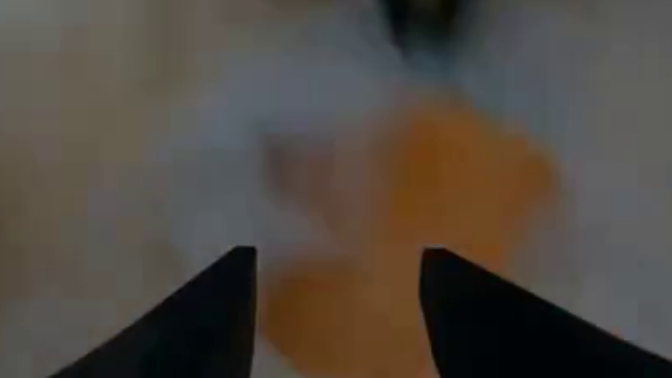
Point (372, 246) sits 24.3 centimeters from the camera.
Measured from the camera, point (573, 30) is 22.7 centimeters away.
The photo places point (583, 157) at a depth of 23.2 centimeters.
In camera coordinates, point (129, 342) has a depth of 6.5 centimeters.
